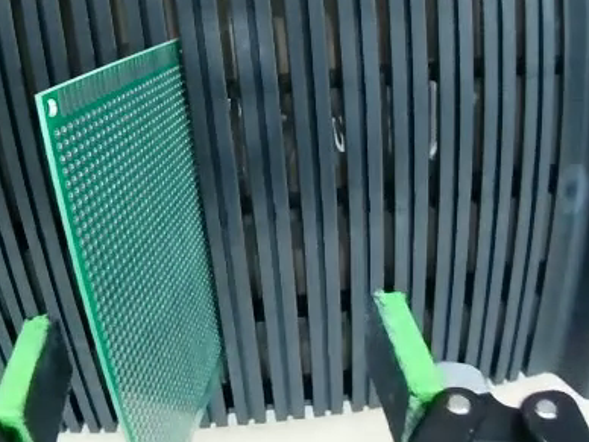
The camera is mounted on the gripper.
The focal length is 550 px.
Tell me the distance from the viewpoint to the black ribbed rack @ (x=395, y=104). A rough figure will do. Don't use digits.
Seventeen centimetres
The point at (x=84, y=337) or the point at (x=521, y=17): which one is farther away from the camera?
The point at (x=84, y=337)
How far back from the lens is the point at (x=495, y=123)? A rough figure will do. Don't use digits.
Seventeen centimetres
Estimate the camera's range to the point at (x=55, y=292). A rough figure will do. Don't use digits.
Nineteen centimetres
